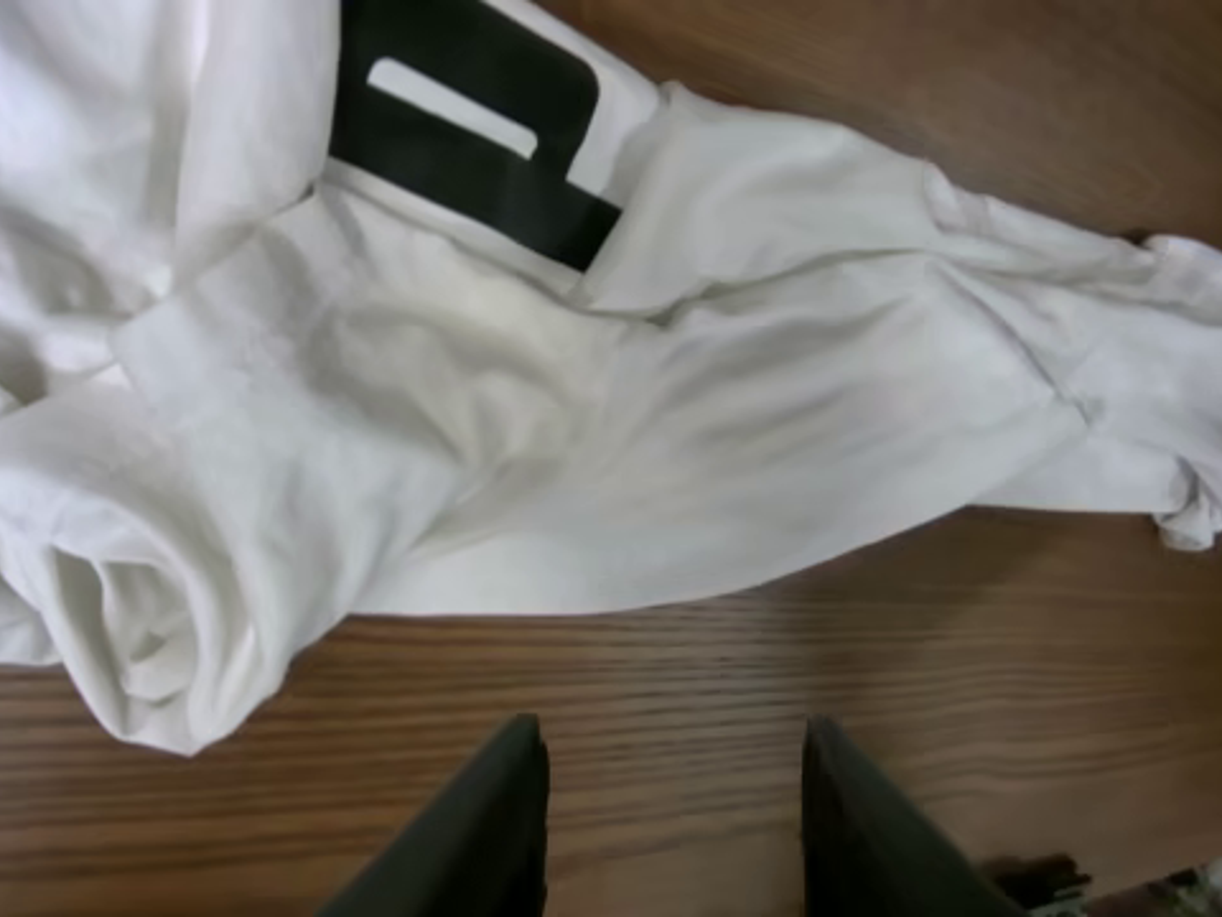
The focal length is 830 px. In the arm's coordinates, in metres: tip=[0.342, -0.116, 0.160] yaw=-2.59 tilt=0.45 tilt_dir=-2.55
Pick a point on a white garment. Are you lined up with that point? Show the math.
White garment: at (258, 408)
Where the gripper would land: (441, 383)
Offset right in the picture ≈ -0.041 m
Offset up in the picture ≈ 0.008 m (measured in the arm's xy plane; from this camera angle, the point appears below the landing spot)
Picture right, in the arm's axes = (cos(yaw), sin(yaw)) = (cos(-2.59), sin(-2.59)) = (-0.852, -0.524)
Picture up, in the arm's axes = (-sin(yaw), cos(yaw)) = (0.524, -0.852)
Move = offset right * picture right + offset up * picture up = -0.041 * (-0.852, -0.524) + 0.008 * (0.524, -0.852) = (0.039, 0.015) m
Target = tip + move = (0.342, -0.116) + (0.039, 0.015) = (0.381, -0.101) m
Length of the move = sqrt(0.039^2 + 0.015^2) = 0.042 m
Lined up (within 0.02 m)? 0.042 >= 0.02, so no
